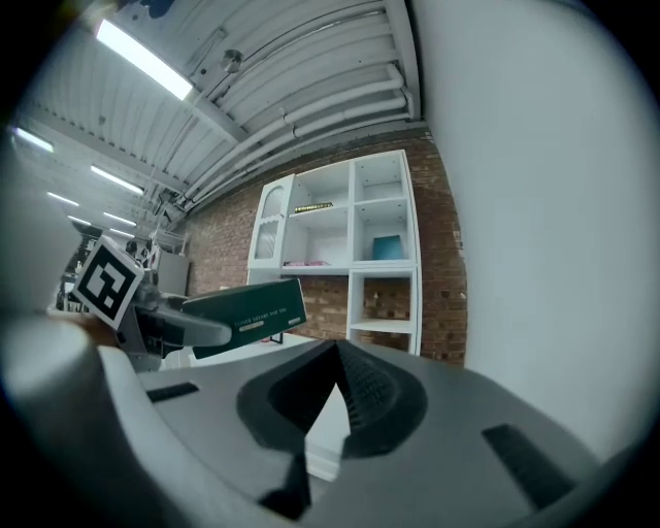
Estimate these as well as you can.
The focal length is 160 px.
| camera depth of point (208, 156) | 1696 mm |
| distance point (250, 204) to point (208, 156) | 1250 mm |
| point (364, 390) depth (from camera) | 71 mm |
| sensor-to-point (323, 292) distance | 1068 mm |
